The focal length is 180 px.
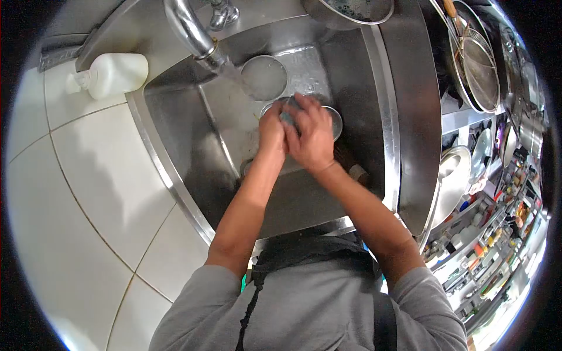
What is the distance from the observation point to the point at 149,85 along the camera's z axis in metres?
0.310

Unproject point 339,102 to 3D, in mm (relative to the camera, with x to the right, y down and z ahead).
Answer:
(227, -262, 618)

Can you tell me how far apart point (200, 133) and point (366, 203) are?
1.772 ft

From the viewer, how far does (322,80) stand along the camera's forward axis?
2.043 feet

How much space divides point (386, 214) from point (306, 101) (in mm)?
282

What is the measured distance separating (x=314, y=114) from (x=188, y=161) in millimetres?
365

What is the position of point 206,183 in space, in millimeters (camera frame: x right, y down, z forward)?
(-235, 38, 544)

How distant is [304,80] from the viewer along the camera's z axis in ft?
2.052

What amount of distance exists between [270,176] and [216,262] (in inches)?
8.25

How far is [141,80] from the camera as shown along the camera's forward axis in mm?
278

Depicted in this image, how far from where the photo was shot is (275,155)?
1.227ft

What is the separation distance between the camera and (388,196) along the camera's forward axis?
462 mm

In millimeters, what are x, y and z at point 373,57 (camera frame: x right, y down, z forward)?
(201, -245, 291)

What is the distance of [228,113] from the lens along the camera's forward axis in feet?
2.199

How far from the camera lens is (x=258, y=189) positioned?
35.7 cm

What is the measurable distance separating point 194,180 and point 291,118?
32.4 centimetres

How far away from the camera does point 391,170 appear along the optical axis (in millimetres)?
417

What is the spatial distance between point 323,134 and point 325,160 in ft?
0.172
